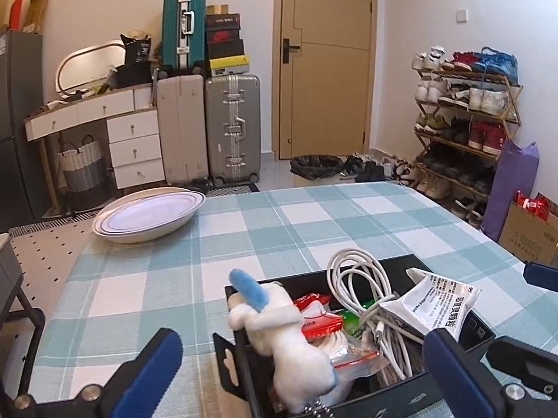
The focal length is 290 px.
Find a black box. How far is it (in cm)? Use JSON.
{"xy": [371, 407], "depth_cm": 15.0}
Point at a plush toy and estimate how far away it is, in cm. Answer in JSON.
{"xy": [267, 312], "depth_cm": 17.4}
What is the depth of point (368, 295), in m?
0.264
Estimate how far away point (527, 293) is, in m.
0.321
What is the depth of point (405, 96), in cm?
202.6
